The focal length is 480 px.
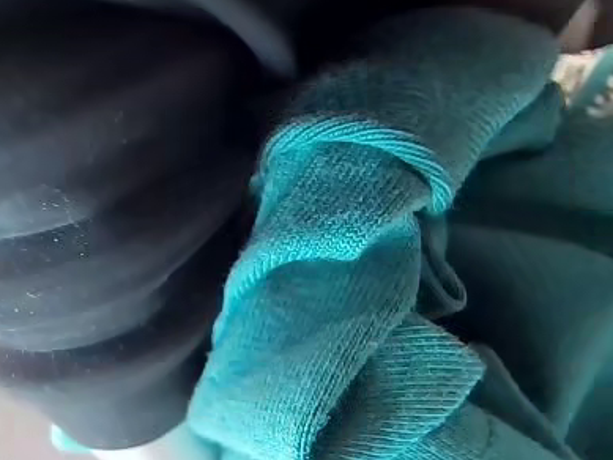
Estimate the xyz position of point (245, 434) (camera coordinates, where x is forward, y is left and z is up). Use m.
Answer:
(0.056, 0.007, -0.025)

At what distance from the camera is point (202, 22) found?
6.5 cm

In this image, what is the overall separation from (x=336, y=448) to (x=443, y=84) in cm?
4.7

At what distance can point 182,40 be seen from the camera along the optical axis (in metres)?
0.064

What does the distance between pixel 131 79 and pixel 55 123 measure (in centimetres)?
1.1

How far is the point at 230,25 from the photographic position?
6.5 centimetres

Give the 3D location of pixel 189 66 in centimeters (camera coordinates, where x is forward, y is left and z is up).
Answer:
(6.5, 1.5, 2.1)

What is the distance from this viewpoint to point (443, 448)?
2.17 inches

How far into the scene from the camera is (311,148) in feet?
0.205

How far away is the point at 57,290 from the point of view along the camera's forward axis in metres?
0.061

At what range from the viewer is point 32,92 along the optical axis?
5.3 cm

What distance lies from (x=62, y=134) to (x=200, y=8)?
23 millimetres

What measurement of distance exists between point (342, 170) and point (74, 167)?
0.033 meters

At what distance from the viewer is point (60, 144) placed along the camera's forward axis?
5.6 cm

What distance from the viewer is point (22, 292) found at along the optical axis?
60 millimetres

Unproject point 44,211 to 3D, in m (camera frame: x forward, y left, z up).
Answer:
(0.059, 0.033, 0.002)
